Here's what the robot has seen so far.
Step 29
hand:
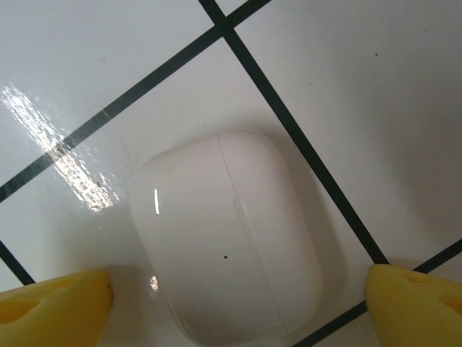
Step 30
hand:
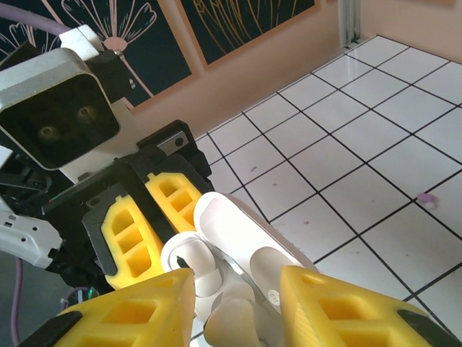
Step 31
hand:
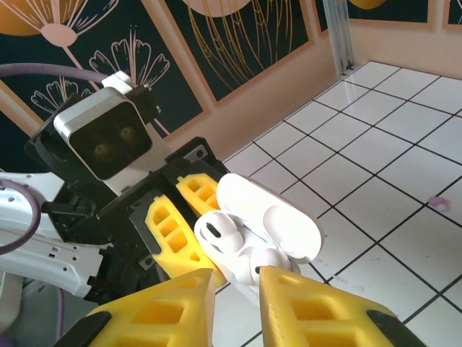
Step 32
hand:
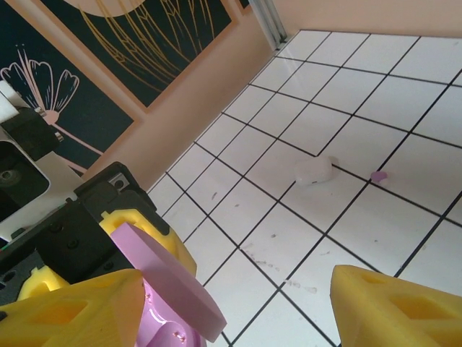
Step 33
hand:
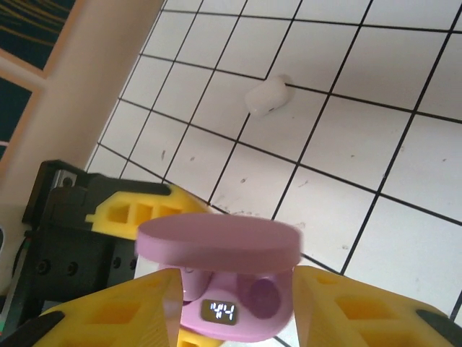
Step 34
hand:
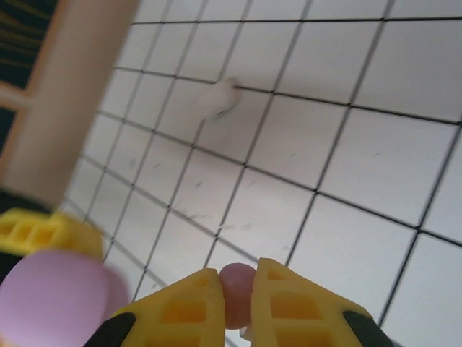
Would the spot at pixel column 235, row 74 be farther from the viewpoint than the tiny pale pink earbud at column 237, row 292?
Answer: yes
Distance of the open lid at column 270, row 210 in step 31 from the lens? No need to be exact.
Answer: approx. 12 cm
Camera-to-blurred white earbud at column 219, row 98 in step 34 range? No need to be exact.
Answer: approx. 39 cm
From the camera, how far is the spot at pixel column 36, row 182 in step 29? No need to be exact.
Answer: approx. 9 cm
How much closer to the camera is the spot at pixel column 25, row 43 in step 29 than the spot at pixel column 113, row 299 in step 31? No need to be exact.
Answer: 34 cm
